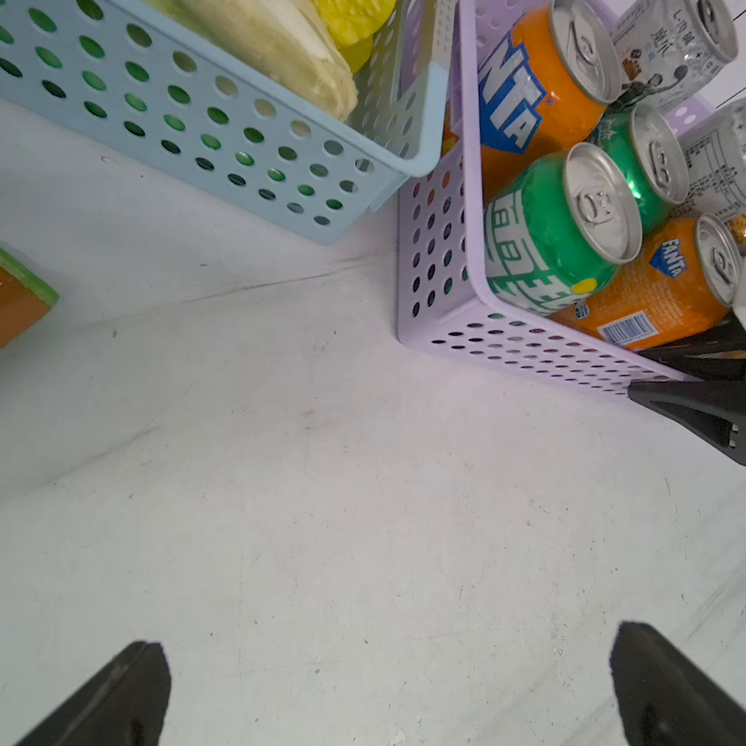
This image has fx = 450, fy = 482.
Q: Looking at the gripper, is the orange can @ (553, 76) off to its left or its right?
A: It's right for the orange can @ (553, 76).
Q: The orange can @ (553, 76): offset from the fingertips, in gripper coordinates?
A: Measured from the fingertips in gripper coordinates, the orange can @ (553, 76) lies 0.097 m to the right, 0.124 m up and 0.215 m forward.
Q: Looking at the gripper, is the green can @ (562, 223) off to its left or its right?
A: It's right for the green can @ (562, 223).
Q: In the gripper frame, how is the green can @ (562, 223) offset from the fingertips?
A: The fingertips will meet the green can @ (562, 223) after a gripper-frame move of 0.093 m to the right, 0.063 m up and 0.163 m forward.
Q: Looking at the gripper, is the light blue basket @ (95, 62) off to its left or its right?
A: It's left for the light blue basket @ (95, 62).
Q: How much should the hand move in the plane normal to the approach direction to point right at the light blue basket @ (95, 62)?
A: The gripper should go 0.096 m to the left and 0.117 m up.
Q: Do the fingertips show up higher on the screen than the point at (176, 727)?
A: Yes.
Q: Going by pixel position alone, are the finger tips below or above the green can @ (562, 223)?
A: In the frame, the finger tips are below the green can @ (562, 223).
